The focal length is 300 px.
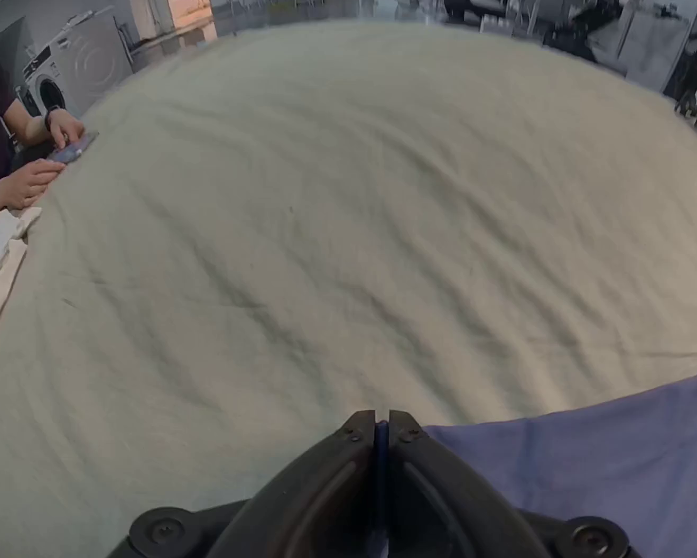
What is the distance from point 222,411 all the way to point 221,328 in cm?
4.8

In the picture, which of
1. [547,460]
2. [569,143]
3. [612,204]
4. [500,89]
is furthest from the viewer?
[500,89]

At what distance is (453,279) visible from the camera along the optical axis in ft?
0.57

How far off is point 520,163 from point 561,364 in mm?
186

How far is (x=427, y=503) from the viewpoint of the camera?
0.198ft

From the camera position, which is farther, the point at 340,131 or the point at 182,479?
the point at 340,131

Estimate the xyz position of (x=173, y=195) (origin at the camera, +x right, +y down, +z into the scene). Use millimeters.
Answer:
(-158, -74, 235)

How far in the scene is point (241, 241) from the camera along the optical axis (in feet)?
0.65

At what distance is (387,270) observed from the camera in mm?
180

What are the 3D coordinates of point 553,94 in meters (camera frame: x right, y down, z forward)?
(0.306, -0.294, 0.332)

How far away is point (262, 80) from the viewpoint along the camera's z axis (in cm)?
36.0

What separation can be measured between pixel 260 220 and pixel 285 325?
8.5 centimetres

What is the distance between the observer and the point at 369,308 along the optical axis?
0.550ft

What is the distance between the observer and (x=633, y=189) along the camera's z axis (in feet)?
0.71

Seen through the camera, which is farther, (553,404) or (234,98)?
(234,98)

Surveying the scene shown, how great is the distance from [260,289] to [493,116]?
30.0cm

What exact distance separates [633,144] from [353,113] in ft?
1.34

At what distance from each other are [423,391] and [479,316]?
0.181 feet

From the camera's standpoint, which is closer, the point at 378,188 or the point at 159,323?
the point at 159,323

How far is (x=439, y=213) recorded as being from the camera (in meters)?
0.20

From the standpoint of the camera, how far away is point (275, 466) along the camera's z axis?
127mm

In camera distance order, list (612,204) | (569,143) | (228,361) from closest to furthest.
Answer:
1. (228,361)
2. (612,204)
3. (569,143)

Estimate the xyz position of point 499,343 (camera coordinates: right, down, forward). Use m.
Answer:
(0.084, 0.036, 0.151)
